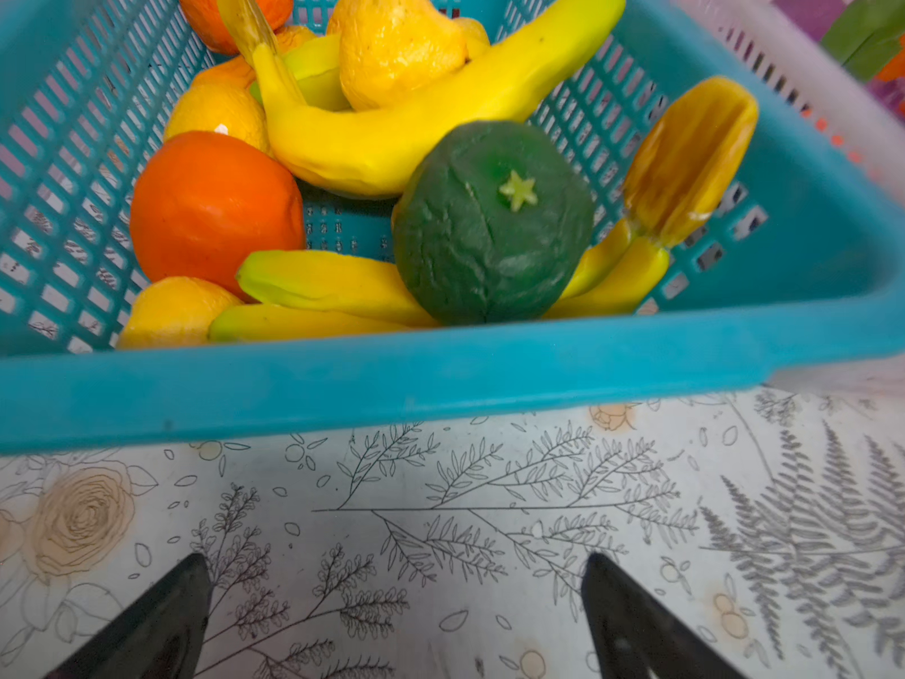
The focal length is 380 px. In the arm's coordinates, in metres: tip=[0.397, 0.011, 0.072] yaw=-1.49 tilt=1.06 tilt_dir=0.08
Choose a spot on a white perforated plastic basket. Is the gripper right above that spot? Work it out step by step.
White perforated plastic basket: pixel (751, 26)
Spot straight below the gripper: (393, 595)
Error right in the picture ≈ 0.153 m
Error up in the picture ≈ 0.188 m
Picture right, in the arm's axes = (cos(yaw), sin(yaw)) = (cos(-1.49), sin(-1.49)) = (0.081, -0.997)
Picture up, in the arm's axes = (-sin(yaw), cos(yaw)) = (0.997, 0.081)
Move = error right × picture right + error up × picture up = 0.153 × (0.081, -0.997) + 0.188 × (0.997, 0.081) = (0.200, -0.137) m
Target = tip + move = (0.397, 0.011) + (0.200, -0.137) = (0.597, -0.126) m
Distance to move = √(0.200² + (-0.137)²) = 0.242 m
Lined up (within 0.02 m)? 0.242 ≥ 0.02, so no
